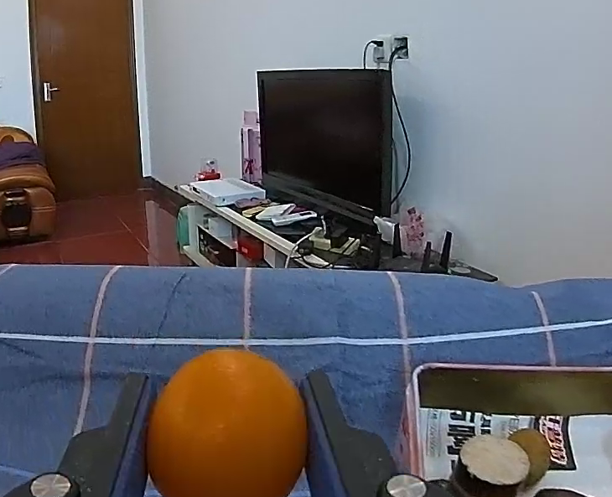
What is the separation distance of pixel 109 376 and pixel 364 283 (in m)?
0.159

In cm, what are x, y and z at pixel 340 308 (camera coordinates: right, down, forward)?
(2.0, 3.5, 29.7)

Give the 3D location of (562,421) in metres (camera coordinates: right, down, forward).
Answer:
(0.149, 0.095, 0.256)

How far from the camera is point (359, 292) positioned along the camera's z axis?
305 millimetres

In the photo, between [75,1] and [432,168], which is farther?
[75,1]

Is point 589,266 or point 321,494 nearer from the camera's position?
point 321,494

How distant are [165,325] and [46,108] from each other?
4161 mm

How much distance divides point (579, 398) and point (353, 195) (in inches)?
57.88

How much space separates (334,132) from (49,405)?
1556 millimetres

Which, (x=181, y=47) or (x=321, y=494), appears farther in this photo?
(x=181, y=47)

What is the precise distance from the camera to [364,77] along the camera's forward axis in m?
1.533

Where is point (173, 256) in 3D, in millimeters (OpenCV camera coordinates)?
(-738, 47, 2829)

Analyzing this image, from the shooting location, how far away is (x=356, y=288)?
30.7cm

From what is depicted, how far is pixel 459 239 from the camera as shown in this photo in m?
1.510

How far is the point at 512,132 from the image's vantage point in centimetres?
128.4

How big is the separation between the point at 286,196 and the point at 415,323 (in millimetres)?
1769

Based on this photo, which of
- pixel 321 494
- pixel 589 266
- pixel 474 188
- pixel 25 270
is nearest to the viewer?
pixel 321 494

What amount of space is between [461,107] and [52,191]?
260.0 centimetres

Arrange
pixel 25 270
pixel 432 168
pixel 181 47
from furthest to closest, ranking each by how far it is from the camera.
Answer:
pixel 181 47, pixel 432 168, pixel 25 270

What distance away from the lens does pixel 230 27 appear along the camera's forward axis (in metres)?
2.598

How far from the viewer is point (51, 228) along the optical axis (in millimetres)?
3007

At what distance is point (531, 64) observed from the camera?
1186 millimetres

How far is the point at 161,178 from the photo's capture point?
407.7 centimetres
